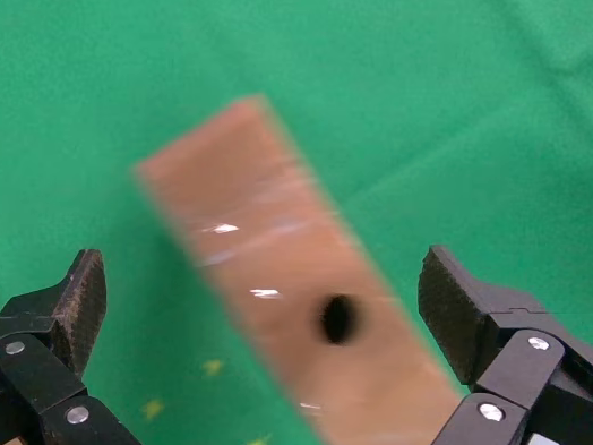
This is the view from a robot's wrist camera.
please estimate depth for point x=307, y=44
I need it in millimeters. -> 428 millimeters
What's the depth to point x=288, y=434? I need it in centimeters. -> 42.6 centimeters
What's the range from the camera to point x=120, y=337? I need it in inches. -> 15.4 inches
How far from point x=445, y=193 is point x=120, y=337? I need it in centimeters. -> 30.8 centimeters
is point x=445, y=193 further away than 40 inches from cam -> no
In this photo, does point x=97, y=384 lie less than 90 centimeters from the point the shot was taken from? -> yes
